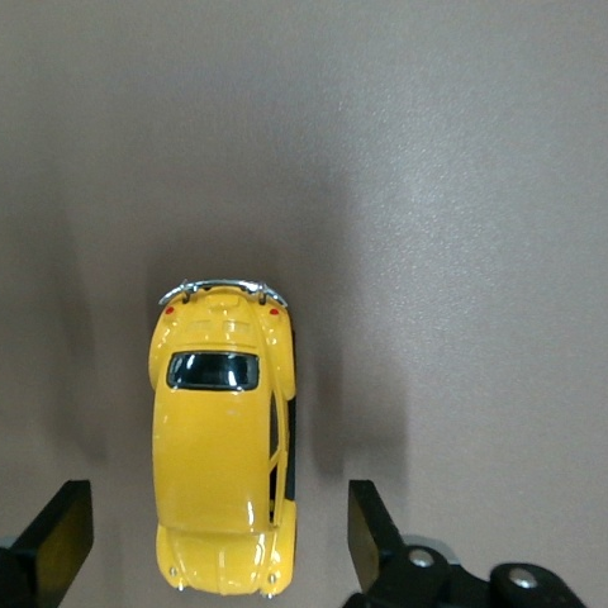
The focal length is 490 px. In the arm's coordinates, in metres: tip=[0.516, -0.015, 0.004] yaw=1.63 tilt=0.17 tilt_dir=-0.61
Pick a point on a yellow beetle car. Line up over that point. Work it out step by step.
Yellow beetle car: pixel (221, 456)
Spot straight below the gripper: (220, 495)
Gap right in the image ≈ 0.005 m
Gap up in the image ≈ 0.026 m
Image right, in the arm's axes = (cos(yaw), sin(yaw)) = (cos(1.63), sin(1.63)) = (-0.059, 0.998)
Image up, in the arm's axes = (-sin(yaw), cos(yaw)) = (-0.998, -0.059)
Move = gap right × image right + gap up × image up = 0.005 × (-0.059, 0.998) + 0.026 × (-0.998, -0.059) = (-0.026, 0.003) m
Goal = tip + move = (0.516, -0.015) + (-0.026, 0.003) = (0.490, -0.012) m
Length of the move = √((-0.026)² + 0.003²) = 0.026 m
Already lined up (within 0.02 m)? 0.026 ≥ 0.02, so no
